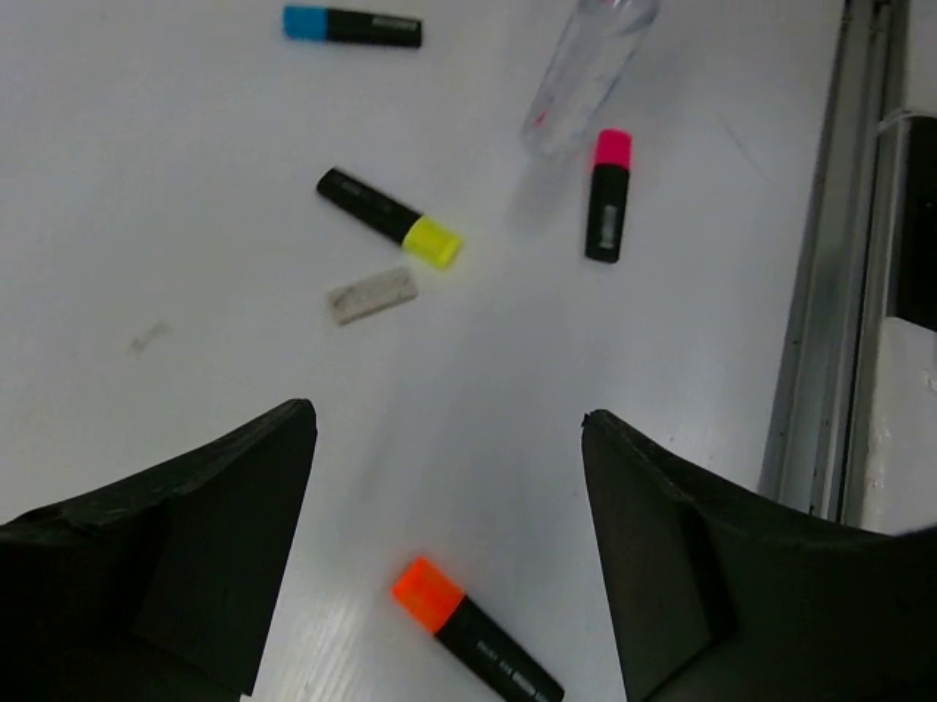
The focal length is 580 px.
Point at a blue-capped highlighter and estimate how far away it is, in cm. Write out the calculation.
Pixel: (303, 22)
Opposite edges: (282, 20), (420, 35)
Size in pixels = √((420 − 282)² + (35 − 20)²) = 139 px
Real size ≈ 10.4 cm
Distance from the camera = focal length × real size ÷ size in pixels = 580 × 10.4 ÷ 139 = 43.4 cm
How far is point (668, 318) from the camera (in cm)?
39.3
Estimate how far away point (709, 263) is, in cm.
41.2
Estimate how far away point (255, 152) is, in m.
0.401
